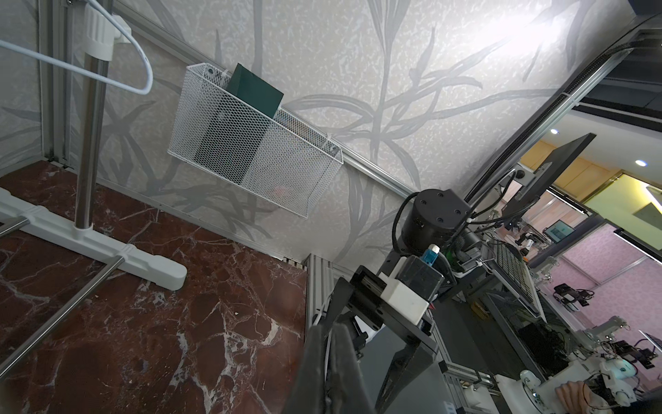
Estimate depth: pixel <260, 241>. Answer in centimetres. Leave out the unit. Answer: 78.6
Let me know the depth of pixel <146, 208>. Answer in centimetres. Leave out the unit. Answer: 59.6
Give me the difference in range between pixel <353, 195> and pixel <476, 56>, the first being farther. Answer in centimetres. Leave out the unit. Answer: 17.6
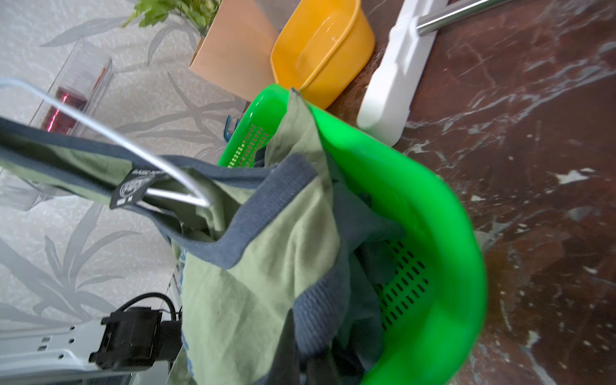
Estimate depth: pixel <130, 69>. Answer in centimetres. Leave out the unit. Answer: 58.1
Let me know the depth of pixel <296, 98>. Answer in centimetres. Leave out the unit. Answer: 21.7
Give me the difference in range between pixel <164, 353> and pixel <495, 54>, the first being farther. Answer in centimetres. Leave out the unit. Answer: 19.4
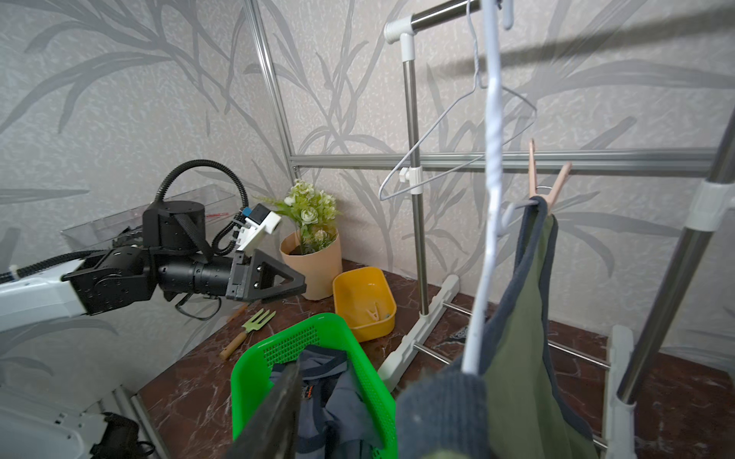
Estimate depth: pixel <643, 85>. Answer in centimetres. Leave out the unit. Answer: 43.4
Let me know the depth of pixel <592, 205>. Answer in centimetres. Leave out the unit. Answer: 54.0
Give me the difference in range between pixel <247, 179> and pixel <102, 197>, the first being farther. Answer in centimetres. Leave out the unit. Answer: 28.1
